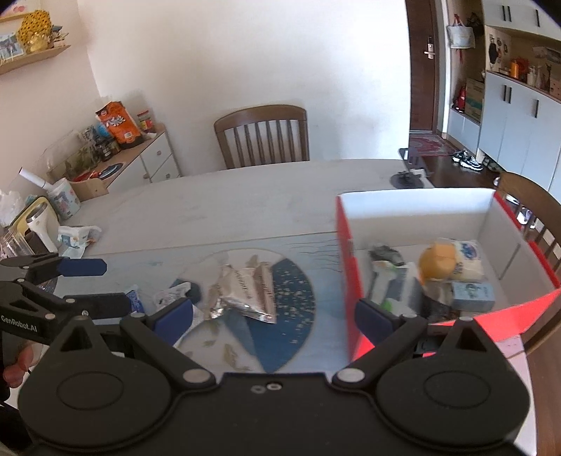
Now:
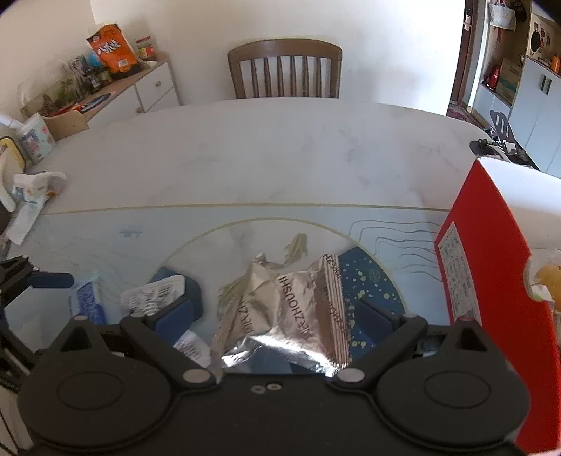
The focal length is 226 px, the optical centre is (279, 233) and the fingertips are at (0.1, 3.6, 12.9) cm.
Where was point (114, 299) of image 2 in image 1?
[148, 298]
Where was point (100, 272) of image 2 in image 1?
[138, 285]
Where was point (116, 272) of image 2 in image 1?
[148, 284]
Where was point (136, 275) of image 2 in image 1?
[161, 285]
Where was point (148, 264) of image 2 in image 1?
[168, 278]
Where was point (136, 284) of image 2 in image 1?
[162, 289]
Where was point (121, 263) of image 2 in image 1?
[152, 279]
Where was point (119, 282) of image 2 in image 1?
[150, 289]
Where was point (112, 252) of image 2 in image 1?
[145, 274]
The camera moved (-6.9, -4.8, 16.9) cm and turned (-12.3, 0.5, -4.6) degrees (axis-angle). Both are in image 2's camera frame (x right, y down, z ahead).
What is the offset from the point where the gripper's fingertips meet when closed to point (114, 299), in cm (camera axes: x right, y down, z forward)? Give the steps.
Same point in image 1: (148, 298)
Lens distortion: large, but it mostly cancels out here
Corrected for the turn = (148, 298) rotated by (12.3, -0.5, 4.6) degrees = (147, 238)
Disparity in y = 238 - 299 = -61 px
Pixels from centre = 238 - 233 = 5 px
Depth = (focal length * move down - pixels from centre * move ahead) / disparity = (226 * (-4.8) - 5 * 16.9) / (-61) = (-1084.8 - 84.5) / (-61) = -1169.3 / (-61) = 19.2 cm
Right of the camera ≈ -18.1 cm
Down from the camera ≈ 7.2 cm
From the fingertips = (right, down, depth) - fingertips = (-18.1, 7.2, 19.2) - (0.1, 3.6, 12.9) = (-18.2, 3.6, 6.3) cm
Between the fingers? no
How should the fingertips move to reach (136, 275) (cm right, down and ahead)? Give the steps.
Same point in image 1: (161, 285)
Lens distortion: large, but it mostly cancels out here
Corrected for the turn = (161, 285) rotated by (12.3, -0.5, 4.6) degrees = (159, 226)
Disparity in y = 226 - 275 = -49 px
Pixels from centre = 226 - 233 = -7 px
Depth = (focal length * move down - pixels from centre * move ahead) / disparity = (226 * (-4.8) - (-7) * 16.9) / (-49) = (-1084.8 - (-118.3)) / (-49) = -966.5 / (-49) = 19.7 cm
Right of the camera ≈ -14.8 cm
Down from the camera ≈ 4.3 cm
From the fingertips = (right, down, depth) - fingertips = (-14.8, 4.3, 19.7) - (0.1, 3.6, 12.9) = (-14.9, 0.7, 6.8) cm
Between the fingers? no
